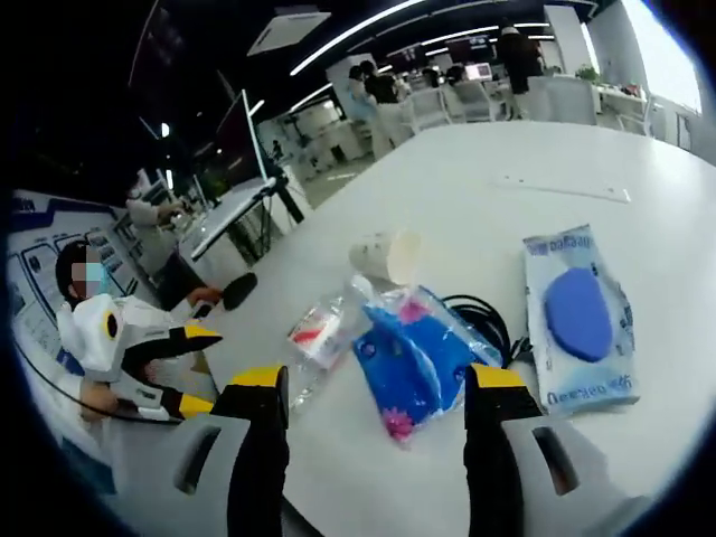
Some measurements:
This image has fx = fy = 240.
To reach the paper cup, the wipes pack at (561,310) would have to move horizontally in the image, toward the left.
With the paper cup as reference, camera depth of the wipes pack: closer.
